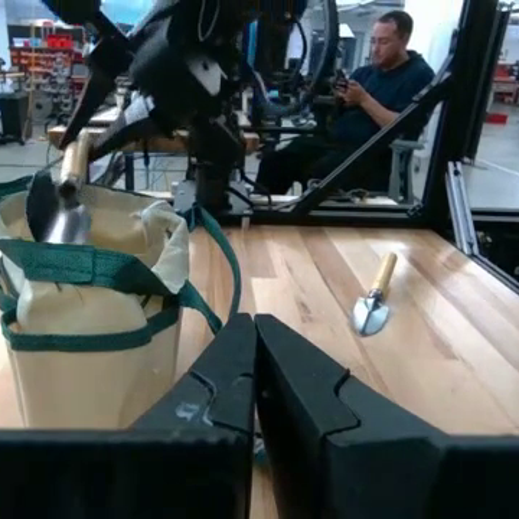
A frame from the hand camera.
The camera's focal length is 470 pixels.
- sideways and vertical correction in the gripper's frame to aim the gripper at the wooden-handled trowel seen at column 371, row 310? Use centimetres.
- You'd move 16.2 centimetres to the right and 16.8 centimetres down.
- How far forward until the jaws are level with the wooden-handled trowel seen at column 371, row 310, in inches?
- 14.5 inches forward.
